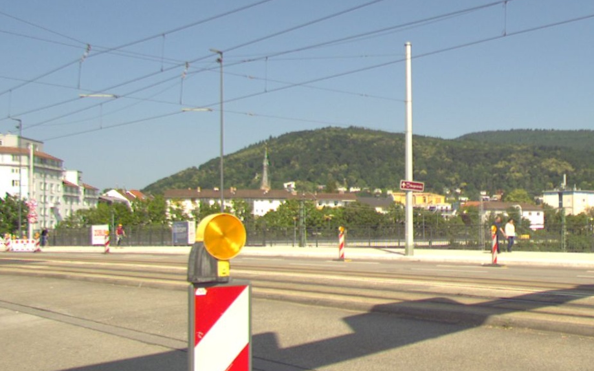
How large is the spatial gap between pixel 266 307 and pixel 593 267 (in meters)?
15.6

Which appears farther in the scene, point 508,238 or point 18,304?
point 508,238

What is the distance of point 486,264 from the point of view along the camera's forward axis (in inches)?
995

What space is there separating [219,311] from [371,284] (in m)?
3.61

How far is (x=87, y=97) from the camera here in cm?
2097

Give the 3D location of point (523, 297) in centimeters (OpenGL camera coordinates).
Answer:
(361, -175, -987)

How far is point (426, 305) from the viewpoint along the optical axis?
9342 mm

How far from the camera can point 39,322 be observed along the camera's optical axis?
34.5 feet

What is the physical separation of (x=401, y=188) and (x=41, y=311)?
1981 centimetres

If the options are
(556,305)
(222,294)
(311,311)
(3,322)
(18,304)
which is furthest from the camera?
(18,304)

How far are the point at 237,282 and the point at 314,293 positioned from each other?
3410 millimetres

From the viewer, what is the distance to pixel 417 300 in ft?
33.0

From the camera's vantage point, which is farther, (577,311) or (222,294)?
(222,294)

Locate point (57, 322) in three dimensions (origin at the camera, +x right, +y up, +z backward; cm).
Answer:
(-352, -202, -1042)

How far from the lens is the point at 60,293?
14660 mm

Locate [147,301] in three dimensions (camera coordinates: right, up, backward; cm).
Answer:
(-265, -207, -1242)

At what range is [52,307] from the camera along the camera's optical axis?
12157 millimetres

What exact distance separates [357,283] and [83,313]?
501 centimetres

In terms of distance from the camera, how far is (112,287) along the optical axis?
49.8 feet

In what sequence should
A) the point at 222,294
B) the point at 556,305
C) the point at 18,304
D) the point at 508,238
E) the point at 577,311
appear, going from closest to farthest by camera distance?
the point at 577,311, the point at 556,305, the point at 222,294, the point at 18,304, the point at 508,238

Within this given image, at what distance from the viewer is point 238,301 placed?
11.4 m

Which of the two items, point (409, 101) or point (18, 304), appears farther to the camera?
point (409, 101)

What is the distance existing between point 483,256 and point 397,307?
2038 centimetres
